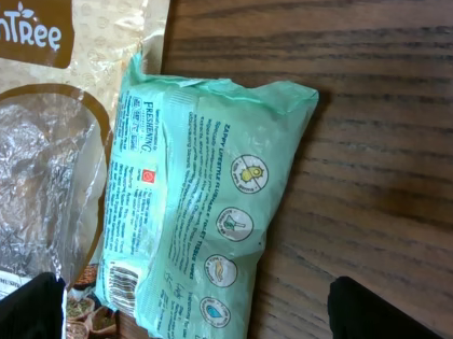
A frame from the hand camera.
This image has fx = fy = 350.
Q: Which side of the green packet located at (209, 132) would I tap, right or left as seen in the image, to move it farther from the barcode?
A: left
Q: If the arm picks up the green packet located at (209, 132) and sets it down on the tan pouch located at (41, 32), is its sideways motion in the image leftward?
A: yes
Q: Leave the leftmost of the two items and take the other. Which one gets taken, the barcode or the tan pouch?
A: the barcode
